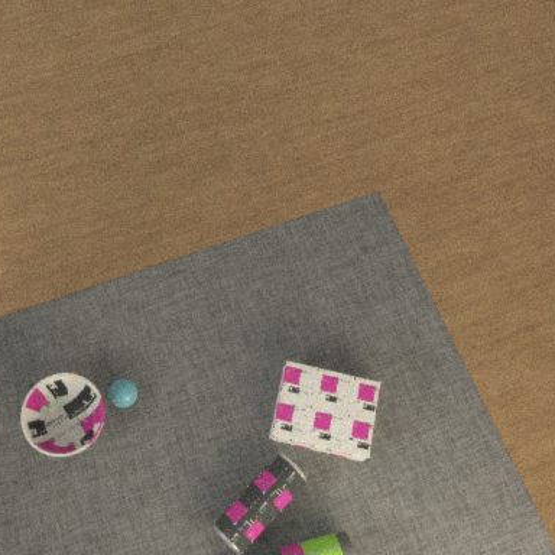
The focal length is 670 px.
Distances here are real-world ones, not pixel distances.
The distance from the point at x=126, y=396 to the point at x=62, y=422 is 10.2 cm.
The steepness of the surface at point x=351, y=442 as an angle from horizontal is 0 deg.
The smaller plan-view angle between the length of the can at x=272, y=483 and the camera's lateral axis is 47 deg.
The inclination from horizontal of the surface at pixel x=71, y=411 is 0 deg.
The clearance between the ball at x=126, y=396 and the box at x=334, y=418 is 19.5 cm.
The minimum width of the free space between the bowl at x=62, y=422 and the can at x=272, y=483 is 19.1 cm.
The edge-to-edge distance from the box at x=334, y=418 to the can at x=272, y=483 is 1.9 cm.
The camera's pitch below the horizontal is 69 deg.
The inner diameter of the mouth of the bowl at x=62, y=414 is 10.5 cm.
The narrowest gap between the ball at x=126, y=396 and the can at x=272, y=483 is 19.2 cm.
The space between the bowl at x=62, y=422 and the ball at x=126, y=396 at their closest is 1.6 cm.
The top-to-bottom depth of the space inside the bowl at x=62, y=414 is 5.0 cm.
